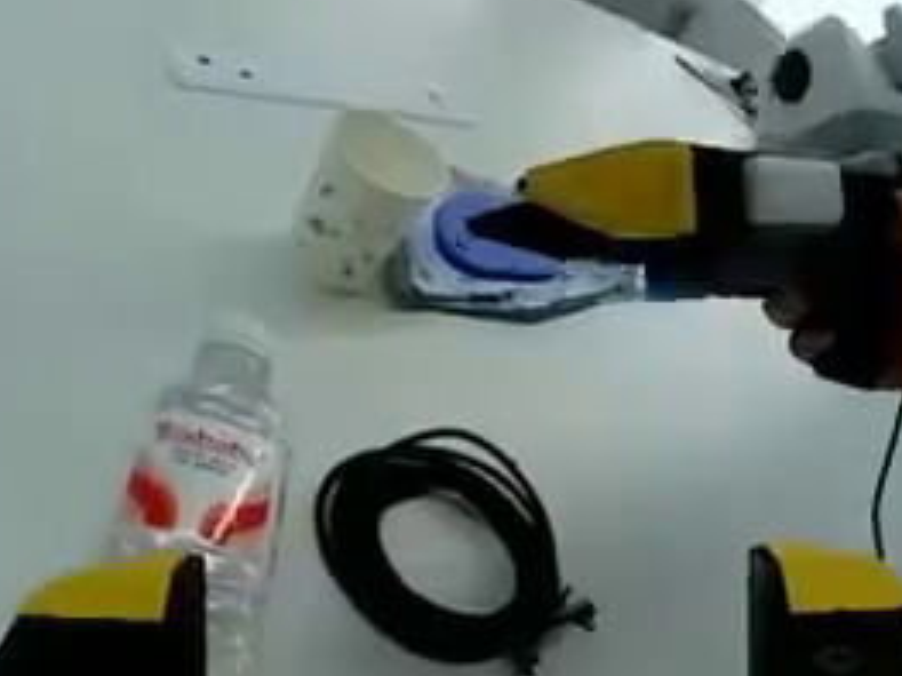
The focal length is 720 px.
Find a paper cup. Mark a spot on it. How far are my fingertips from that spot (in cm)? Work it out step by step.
Where the fingertips would meet: at (463, 519), depth ≈ 12.4 cm
Paper cup: at (368, 200), depth ≈ 34.4 cm
Forward = object depth − fingertip depth = 34.4 − 12.4 = 22.0 cm
Right of the fingertips ≈ -5.0 cm
Down from the fingertips ≈ -7.0 cm
Straight-line distance = √(forward² + right² + down²) = √(22.0² + (-5.0)² + (-7.0)²) = 23.6 cm
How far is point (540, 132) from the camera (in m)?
0.74
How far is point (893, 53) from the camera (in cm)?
24.7
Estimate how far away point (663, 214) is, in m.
0.20
